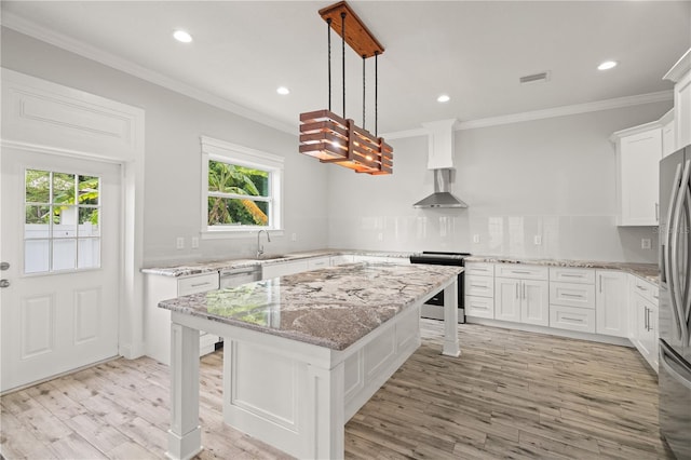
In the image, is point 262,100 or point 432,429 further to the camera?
point 262,100

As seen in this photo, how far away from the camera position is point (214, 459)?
178 cm

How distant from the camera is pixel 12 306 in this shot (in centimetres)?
251

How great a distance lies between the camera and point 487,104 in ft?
13.3

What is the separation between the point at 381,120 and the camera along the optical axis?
4.73m

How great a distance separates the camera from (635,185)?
11.5ft

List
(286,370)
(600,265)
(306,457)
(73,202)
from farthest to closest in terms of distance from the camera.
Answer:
(600,265) > (73,202) > (286,370) > (306,457)

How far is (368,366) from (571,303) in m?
2.81

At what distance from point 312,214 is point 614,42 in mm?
4279

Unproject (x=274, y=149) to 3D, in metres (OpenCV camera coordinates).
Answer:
(-1.05, -1.19, 4.82)

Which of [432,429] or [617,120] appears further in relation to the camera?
[617,120]

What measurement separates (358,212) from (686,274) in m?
4.37

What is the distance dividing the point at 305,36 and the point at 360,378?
2630mm

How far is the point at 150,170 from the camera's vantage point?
3268 mm

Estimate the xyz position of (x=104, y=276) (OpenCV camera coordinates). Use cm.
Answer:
(-228, 44, 307)

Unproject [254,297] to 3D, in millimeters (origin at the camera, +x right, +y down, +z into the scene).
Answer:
(-524, 388, 1867)

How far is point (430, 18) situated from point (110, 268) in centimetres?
353

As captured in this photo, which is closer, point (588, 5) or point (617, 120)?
point (588, 5)

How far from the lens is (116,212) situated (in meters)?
3.16

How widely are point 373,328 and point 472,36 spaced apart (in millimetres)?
2467

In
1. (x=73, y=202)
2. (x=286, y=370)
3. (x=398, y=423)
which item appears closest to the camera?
(x=286, y=370)

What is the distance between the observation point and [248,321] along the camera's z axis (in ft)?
4.68

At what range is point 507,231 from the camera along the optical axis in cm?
454
